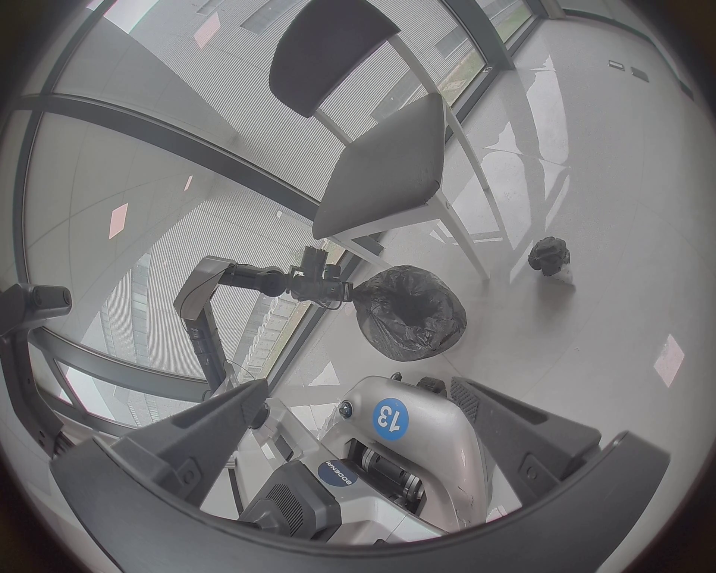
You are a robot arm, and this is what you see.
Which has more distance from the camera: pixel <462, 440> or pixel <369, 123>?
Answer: I'd go with pixel <369, 123>.
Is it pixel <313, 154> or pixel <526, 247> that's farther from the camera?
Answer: Pixel <313, 154>, it's more distant.
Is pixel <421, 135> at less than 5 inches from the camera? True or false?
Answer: false
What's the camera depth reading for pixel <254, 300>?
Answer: Its depth is about 38.4 inches.
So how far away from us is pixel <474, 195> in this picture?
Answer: It's about 24.9 inches away.
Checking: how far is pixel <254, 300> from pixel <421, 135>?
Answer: I get 40.6 inches.
